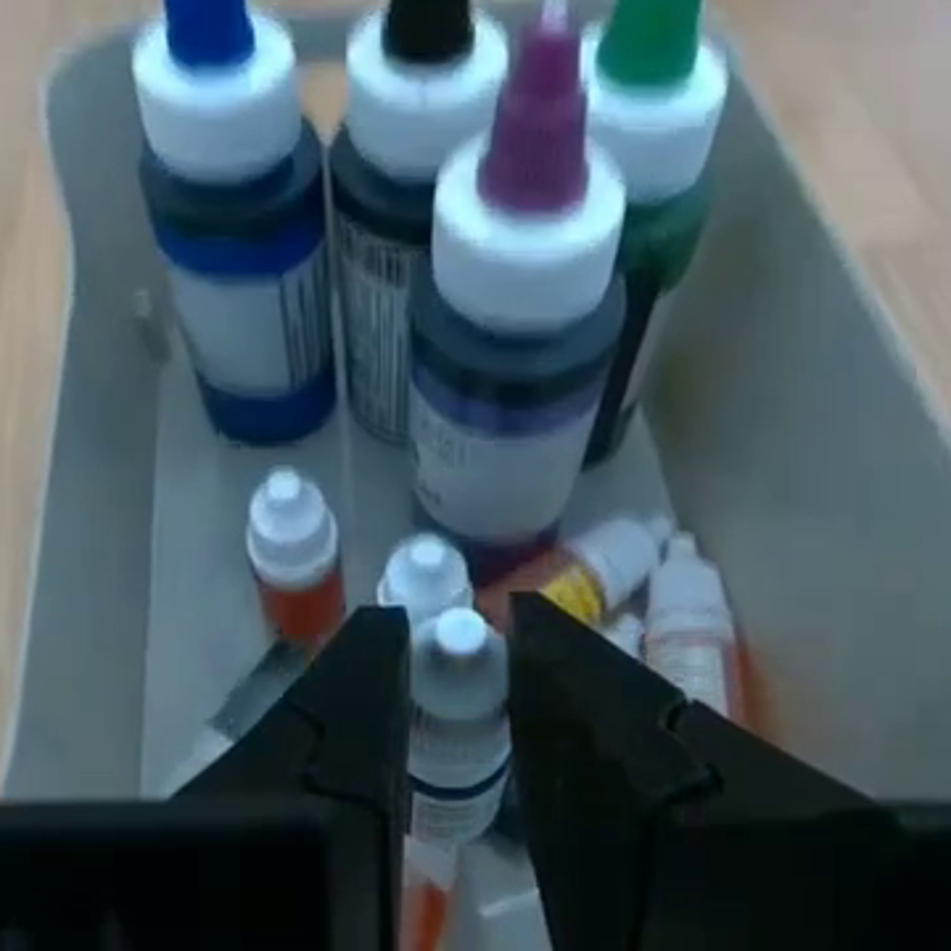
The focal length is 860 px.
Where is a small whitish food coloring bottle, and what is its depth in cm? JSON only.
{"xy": [294, 527], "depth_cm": 15.7}
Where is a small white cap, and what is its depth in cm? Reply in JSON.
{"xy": [416, 106], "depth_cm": 13.6}
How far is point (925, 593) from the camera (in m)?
0.123
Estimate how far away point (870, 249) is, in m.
0.253
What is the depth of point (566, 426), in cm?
15.0
